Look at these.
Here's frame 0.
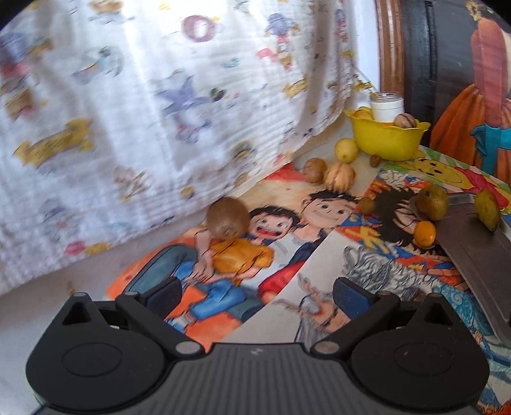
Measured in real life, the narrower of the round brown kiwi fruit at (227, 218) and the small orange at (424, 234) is the small orange.
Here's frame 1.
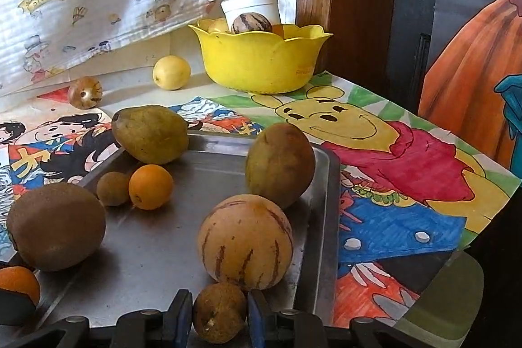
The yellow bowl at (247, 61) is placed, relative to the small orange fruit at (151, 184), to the right in this shot.
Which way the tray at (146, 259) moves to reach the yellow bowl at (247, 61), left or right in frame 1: right.
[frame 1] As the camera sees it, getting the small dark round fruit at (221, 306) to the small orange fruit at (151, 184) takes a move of 1.9 in left, 2.4 in up and 4.1 in forward.
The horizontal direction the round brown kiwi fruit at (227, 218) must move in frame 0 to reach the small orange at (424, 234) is right.
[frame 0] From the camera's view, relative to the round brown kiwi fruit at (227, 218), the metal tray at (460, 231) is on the right.
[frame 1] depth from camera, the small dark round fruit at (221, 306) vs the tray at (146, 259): closer
